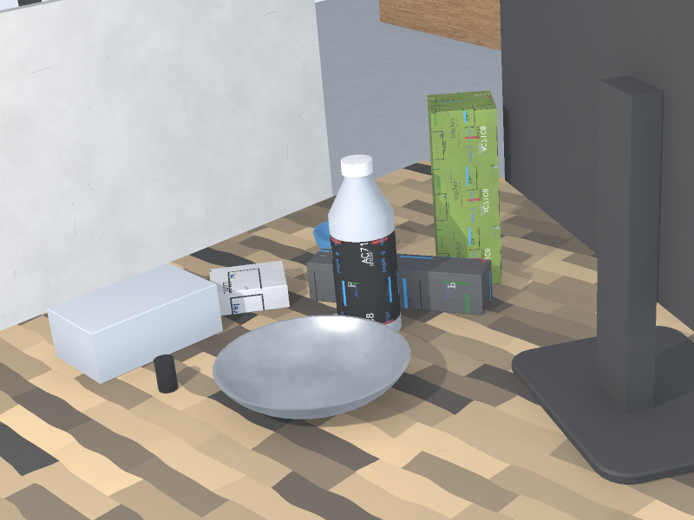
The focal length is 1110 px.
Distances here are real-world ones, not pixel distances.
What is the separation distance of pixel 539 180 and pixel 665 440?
314 mm

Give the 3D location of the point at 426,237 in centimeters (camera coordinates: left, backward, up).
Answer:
(-9.6, -133.9, 2.7)

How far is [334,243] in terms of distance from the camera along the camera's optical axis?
1076 mm

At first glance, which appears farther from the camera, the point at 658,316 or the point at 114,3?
the point at 114,3

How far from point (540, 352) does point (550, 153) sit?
0.188 metres

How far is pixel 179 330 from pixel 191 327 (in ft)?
0.047

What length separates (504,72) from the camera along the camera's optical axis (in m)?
1.136

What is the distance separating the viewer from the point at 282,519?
2.759 feet

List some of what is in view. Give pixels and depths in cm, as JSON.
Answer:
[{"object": "box", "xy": [251, 288], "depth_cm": 117.8}, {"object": "bottle", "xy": [363, 247], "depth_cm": 106.1}, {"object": "cap", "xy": [166, 373], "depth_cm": 102.8}, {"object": "bowl", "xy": [311, 366], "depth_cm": 105.4}]

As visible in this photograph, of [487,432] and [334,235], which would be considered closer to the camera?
[487,432]

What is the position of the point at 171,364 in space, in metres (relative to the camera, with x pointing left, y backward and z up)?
(0.163, -1.028, -0.097)

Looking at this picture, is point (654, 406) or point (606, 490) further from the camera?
point (654, 406)

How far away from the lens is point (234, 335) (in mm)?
1136

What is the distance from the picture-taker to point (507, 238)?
4.317 feet

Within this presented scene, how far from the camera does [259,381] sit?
1030mm

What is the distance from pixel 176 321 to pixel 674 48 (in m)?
0.552

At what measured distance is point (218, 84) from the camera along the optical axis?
5.239 ft

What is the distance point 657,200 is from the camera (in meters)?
0.853
